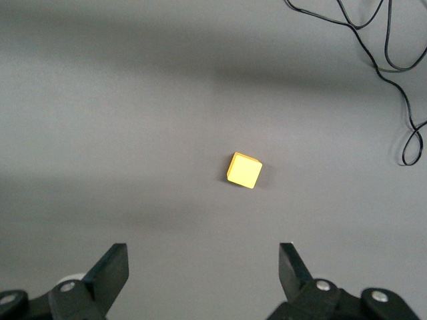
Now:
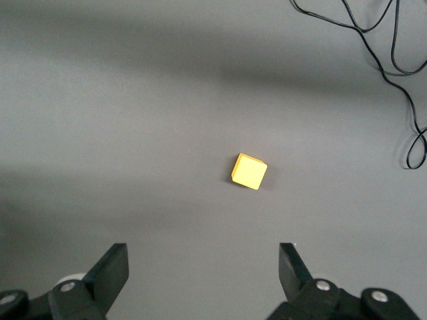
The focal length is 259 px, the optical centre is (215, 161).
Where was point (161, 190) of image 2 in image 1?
[157, 190]
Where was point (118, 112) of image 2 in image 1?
[112, 113]
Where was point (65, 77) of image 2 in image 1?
[59, 79]
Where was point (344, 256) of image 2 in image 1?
[341, 253]
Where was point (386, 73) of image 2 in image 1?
[381, 70]
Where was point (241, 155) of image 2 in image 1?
[236, 153]
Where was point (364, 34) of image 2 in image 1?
[358, 31]
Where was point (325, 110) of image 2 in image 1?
[320, 107]
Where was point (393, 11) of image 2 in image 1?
[386, 7]
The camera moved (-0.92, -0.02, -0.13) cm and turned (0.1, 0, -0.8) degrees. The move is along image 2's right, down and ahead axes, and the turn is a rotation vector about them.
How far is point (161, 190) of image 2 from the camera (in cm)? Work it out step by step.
Same point in image 1: (157, 190)
Lens distortion: small
Corrected for the turn = (157, 190) rotated by (-0.1, 0, 0.8) degrees = (157, 190)
Parallax in x = 157 - 161 = -4 px, too small to triangulate
Depth ≈ 52.5 cm
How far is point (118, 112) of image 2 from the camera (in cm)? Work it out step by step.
Same point in image 1: (112, 113)
Lens distortion: small
Corrected for the turn = (112, 113) rotated by (-0.1, 0, 0.8) degrees = (113, 112)
Parallax in x = 113 - 118 = -5 px, too small to triangulate
Depth ≈ 50.5 cm
